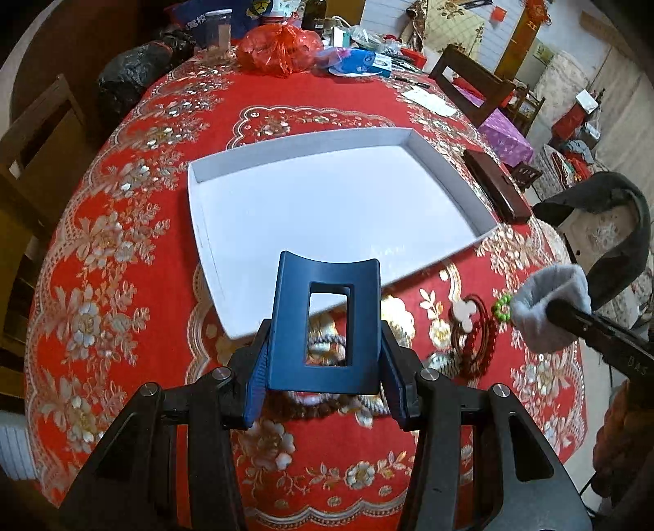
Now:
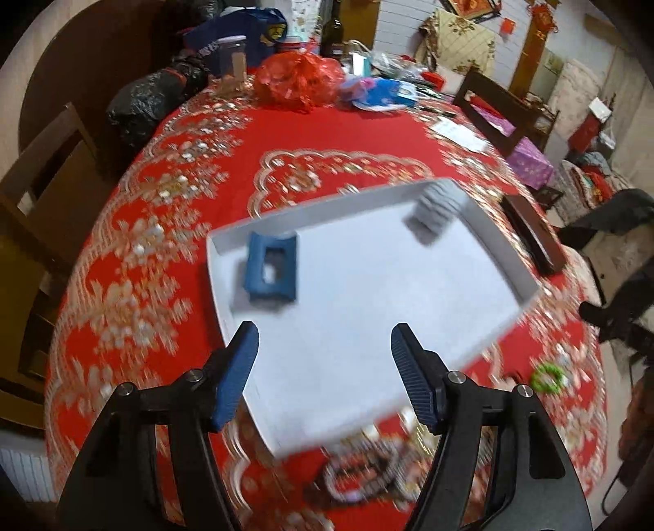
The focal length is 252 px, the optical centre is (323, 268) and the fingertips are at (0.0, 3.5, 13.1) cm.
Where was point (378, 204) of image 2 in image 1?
[341, 145]
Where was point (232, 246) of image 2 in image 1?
[210, 177]
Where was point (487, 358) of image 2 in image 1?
[446, 279]
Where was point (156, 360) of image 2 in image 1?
[133, 272]
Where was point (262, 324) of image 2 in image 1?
[232, 237]
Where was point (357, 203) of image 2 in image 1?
[323, 140]
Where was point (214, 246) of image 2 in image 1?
[194, 173]
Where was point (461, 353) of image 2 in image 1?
[418, 270]
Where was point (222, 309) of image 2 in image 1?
[198, 225]
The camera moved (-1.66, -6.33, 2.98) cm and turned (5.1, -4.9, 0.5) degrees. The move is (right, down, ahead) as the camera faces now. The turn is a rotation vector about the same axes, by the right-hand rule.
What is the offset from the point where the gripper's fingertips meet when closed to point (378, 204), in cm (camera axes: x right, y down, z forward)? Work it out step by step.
In image 1: (341, 145)
Lens distortion: too large to triangulate
Depth by eye ≈ 30.4 cm
Right of the camera ≈ 6.9 cm
Down from the camera ≈ -7.9 cm
From the fingertips = (right, down, depth) − fingertips = (6.9, -7.9, 30.4) − (0.0, 3.5, 13.1) = (6.9, -11.4, 17.3) cm
If I closed now, would that point be between the fingertips? no
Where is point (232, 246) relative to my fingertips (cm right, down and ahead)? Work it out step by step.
In image 1: (210, 177)
Lens distortion: too large to triangulate
Depth by eye ≈ 25.6 cm
Right of the camera ≈ -9.7 cm
Down from the camera ≈ -2.3 cm
From the fingertips = (right, down, depth) − fingertips = (-9.7, -2.3, 25.6) − (0.0, 3.5, 13.1) = (-9.7, -5.8, 12.5) cm
If I closed now, would that point be between the fingertips? no
